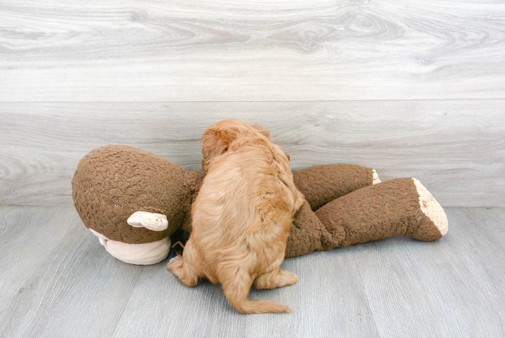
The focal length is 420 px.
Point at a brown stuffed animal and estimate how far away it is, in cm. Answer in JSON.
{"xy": [169, 192], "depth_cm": 61.9}
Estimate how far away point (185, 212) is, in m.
0.65
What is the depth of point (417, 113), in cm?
73.7
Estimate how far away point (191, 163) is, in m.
0.77
